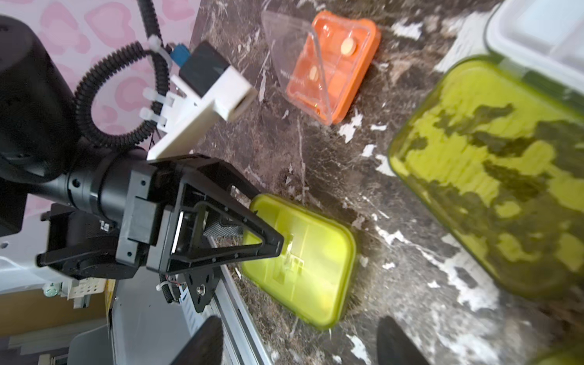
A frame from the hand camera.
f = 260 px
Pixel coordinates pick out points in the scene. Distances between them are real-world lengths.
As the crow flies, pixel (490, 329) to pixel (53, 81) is 264 millimetres.
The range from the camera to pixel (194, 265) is 180 millimetres.
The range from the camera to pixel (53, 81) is 152 millimetres.
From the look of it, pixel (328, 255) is 178 millimetres from the camera.
